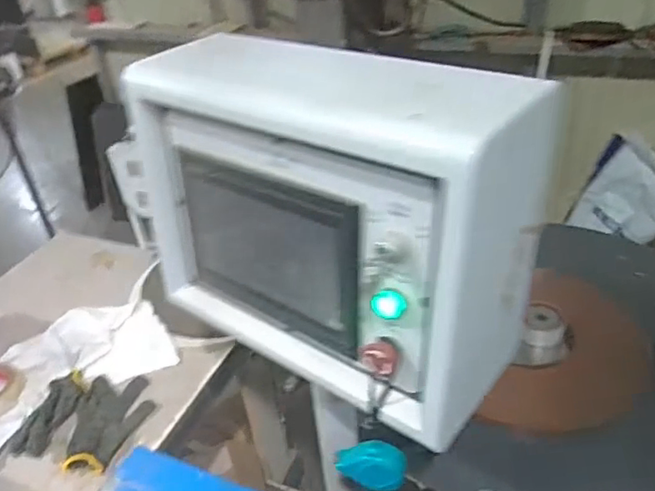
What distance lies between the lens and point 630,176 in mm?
1924

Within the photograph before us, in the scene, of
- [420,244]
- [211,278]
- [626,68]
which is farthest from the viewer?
[626,68]

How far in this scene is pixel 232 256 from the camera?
0.719m

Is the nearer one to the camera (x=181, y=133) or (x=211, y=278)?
(x=181, y=133)

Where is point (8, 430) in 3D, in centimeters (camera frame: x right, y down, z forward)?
(-57.5, 33.4, 101.4)

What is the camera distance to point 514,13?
2080 millimetres

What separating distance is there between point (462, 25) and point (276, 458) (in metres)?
1.672

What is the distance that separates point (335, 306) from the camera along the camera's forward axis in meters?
0.619

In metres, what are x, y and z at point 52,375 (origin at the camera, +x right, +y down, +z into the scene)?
(-0.539, 0.256, 1.109)

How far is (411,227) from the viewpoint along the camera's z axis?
51.0 centimetres

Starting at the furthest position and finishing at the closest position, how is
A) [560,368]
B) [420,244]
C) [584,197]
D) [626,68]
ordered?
[584,197] > [626,68] > [560,368] > [420,244]

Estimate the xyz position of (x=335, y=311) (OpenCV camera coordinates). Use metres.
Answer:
(0.009, 0.072, 0.621)

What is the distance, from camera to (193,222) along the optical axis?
747mm

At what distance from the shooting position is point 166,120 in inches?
26.39

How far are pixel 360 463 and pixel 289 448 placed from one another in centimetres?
102.8

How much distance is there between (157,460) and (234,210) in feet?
1.251

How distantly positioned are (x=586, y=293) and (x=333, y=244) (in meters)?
0.591

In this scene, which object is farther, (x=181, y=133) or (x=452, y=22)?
(x=452, y=22)

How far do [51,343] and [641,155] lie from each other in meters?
1.791

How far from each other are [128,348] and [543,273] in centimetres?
81.0

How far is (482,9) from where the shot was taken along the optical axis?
2123 millimetres

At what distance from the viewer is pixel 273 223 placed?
25.22 inches

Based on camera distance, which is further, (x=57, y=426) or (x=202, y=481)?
(x=57, y=426)
